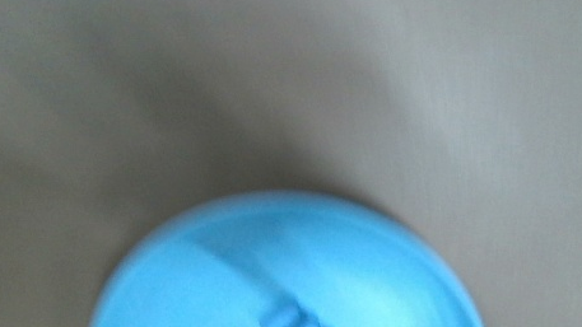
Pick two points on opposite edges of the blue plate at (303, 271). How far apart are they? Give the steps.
True size ~ 17.7 cm
Opposite edges: (94, 318), (473, 306)
Apparent size = sqrt((473 - 94)**2 + (318 - 306)**2) = 379 px
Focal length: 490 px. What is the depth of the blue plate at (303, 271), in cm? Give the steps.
Depth = focal length * true size / apparent size = 490 * 17.7 / 379 = 22.9 cm
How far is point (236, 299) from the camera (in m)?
0.246
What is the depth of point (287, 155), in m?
0.234
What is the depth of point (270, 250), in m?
0.238
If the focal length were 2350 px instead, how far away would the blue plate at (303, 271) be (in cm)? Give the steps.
Depth = focal length * true size / apparent size = 2350 * 17.7 / 379 = 109.7 cm
